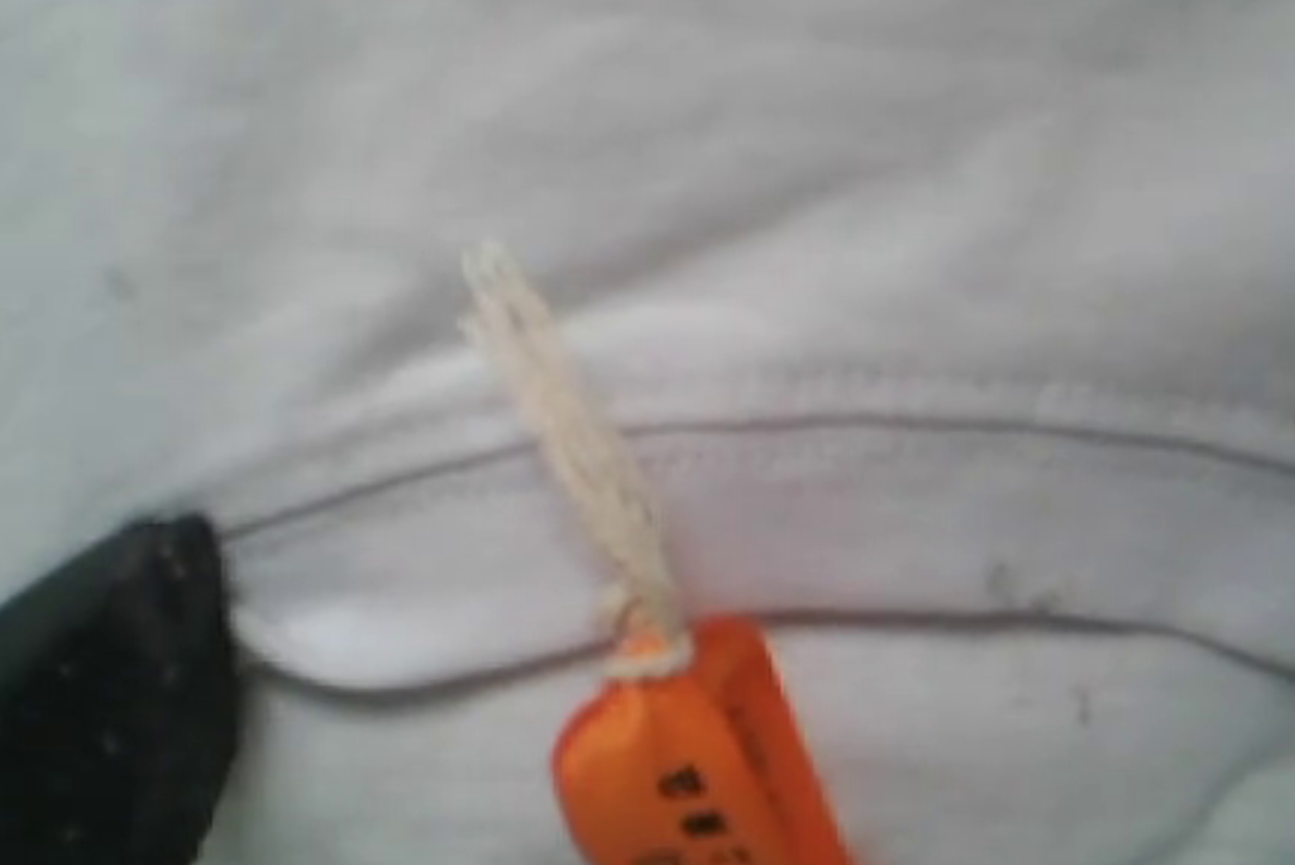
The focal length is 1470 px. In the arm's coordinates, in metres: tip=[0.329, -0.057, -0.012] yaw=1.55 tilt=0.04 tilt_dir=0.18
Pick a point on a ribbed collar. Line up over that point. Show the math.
Ribbed collar: pixel (880, 507)
Where the gripper would land: (804, 619)
Offset right in the picture: about 0.006 m
Offset up in the picture: about 0.008 m
Picture right, in the arm's axes = (cos(yaw), sin(yaw)) = (cos(1.55), sin(1.55)) = (0.021, 1.000)
Picture up, in the arm's axes = (-sin(yaw), cos(yaw)) = (-1.000, 0.021)
Move = offset right * picture right + offset up * picture up = 0.006 * (0.021, 1.000) + 0.008 * (-1.000, 0.021) = (-0.008, 0.006) m
Goal = tip + move = (0.329, -0.057) + (-0.008, 0.006) = (0.321, -0.051) m
Length of the move = sqrt((-0.008)^2 + 0.006^2) = 0.010 m
Lined up already (within 0.02 m)? 0.010 < 0.02, so yes
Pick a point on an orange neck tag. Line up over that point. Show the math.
Orange neck tag: pixel (716, 788)
Where the gripper would land: (804, 619)
Offset right in the picture: about -0.007 m
Offset up in the picture: about 0.001 m
Picture right, in the arm's axes = (cos(yaw), sin(yaw)) = (cos(1.55), sin(1.55)) = (0.021, 1.000)
Picture up, in the arm's axes = (-sin(yaw), cos(yaw)) = (-1.000, 0.021)
Move = offset right * picture right + offset up * picture up = -0.007 * (0.021, 1.000) + 0.001 * (-1.000, 0.021) = (-0.001, -0.007) m
Goal = tip + move = (0.329, -0.057) + (-0.001, -0.007) = (0.328, -0.064) m
Length of the move = sqrt((-0.001)^2 + (-0.007)^2) = 0.007 m
Lined up already (within 0.02 m)? 0.007 < 0.02, so yes
